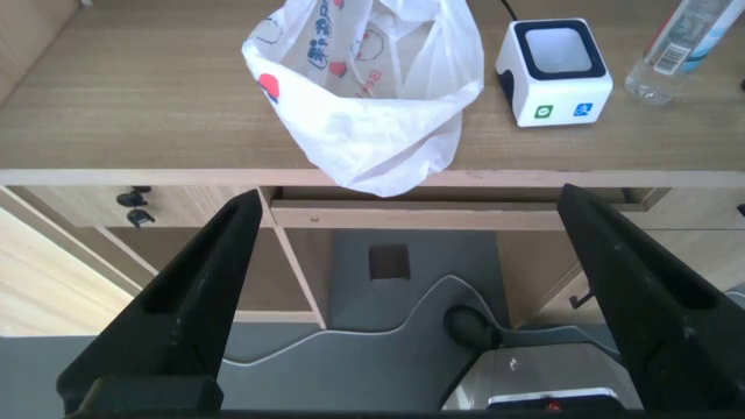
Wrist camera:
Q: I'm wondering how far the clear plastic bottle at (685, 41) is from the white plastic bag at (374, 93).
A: 33.9 cm
